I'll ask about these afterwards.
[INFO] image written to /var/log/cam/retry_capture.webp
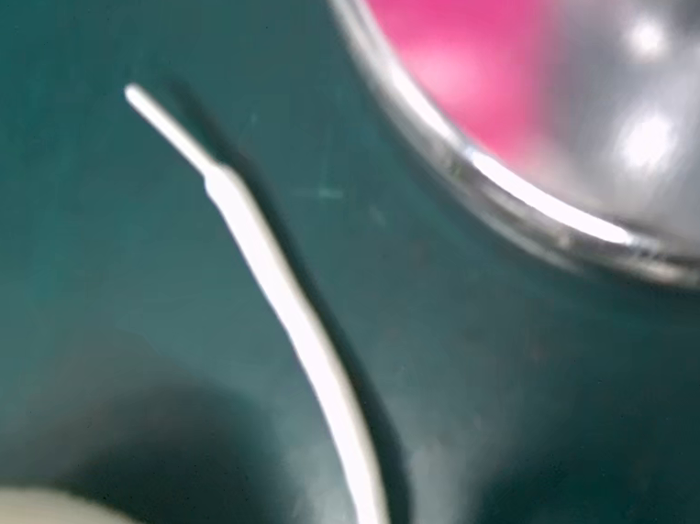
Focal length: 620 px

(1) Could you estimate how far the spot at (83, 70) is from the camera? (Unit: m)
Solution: 0.15 meters
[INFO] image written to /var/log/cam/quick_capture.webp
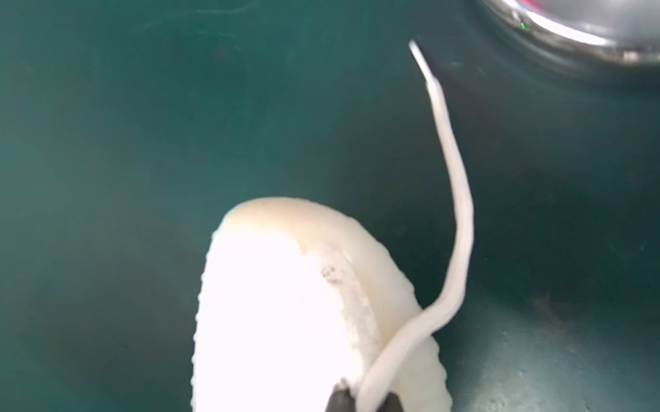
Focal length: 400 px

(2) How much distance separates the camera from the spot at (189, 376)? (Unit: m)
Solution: 0.22 meters
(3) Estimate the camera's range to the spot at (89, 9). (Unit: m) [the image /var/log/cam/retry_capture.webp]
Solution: 0.15 meters
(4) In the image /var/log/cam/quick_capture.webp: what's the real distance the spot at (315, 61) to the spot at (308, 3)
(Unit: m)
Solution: 0.03 meters
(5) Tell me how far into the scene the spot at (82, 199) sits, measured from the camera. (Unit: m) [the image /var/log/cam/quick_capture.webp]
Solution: 0.25 meters
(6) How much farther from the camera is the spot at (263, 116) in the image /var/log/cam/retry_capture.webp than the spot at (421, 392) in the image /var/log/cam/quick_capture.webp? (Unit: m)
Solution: 0.03 meters
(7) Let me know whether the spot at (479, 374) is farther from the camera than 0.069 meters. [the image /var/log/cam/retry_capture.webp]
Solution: Yes
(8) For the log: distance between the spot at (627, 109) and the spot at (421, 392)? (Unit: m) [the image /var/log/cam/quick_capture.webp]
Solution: 0.12 meters
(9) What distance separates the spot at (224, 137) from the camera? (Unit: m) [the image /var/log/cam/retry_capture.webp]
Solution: 0.13 meters
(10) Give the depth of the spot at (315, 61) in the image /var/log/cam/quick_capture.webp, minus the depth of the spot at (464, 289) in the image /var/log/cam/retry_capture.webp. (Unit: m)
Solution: 0.08 meters
